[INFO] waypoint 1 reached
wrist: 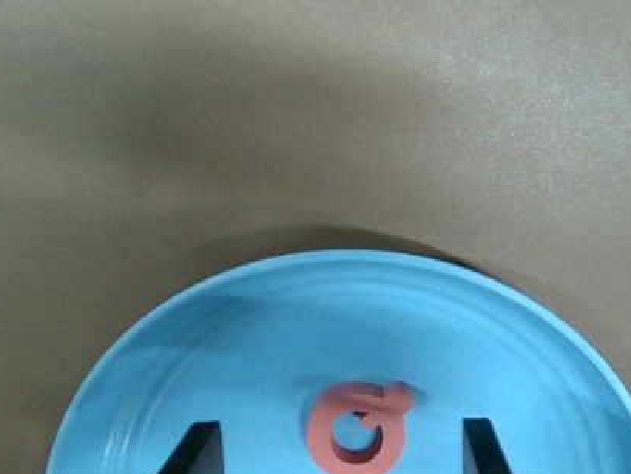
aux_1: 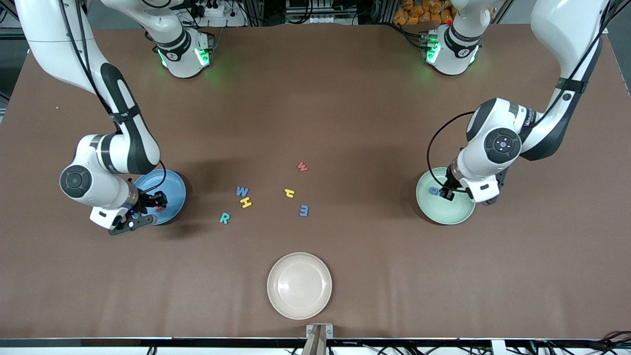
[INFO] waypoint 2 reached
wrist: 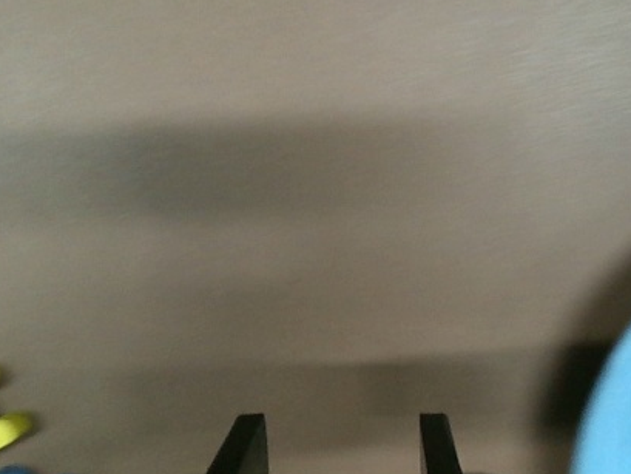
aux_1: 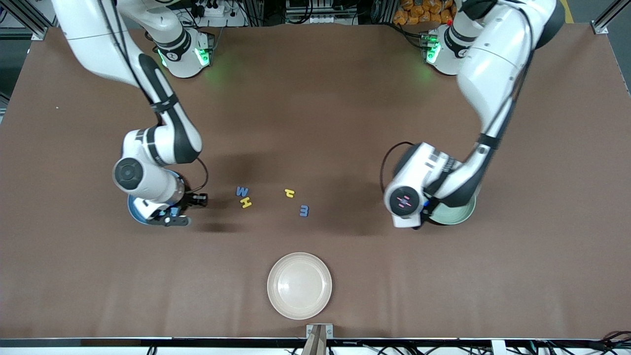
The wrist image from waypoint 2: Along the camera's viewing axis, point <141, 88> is 0.192 meters out.
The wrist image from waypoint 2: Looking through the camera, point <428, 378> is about 0.196 meters away.
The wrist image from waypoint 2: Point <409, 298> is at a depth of 0.192 meters.
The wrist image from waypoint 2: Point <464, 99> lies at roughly 0.177 meters from the camera.
